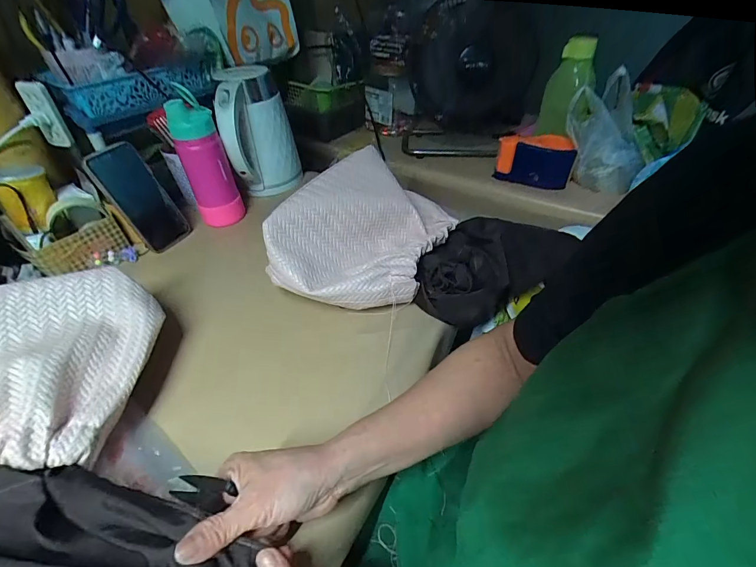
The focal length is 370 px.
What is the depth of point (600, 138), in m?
0.675
